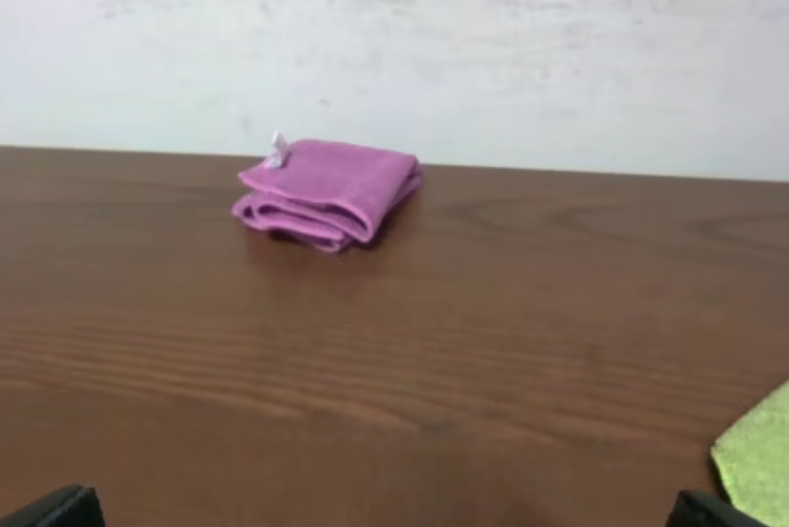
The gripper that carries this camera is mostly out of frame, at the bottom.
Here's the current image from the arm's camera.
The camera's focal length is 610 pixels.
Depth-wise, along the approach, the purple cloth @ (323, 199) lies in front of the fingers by 36.9 centimetres.
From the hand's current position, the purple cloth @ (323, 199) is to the left.
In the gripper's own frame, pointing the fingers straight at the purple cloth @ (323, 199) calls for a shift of 4.2 centimetres left and 5.8 centimetres down.
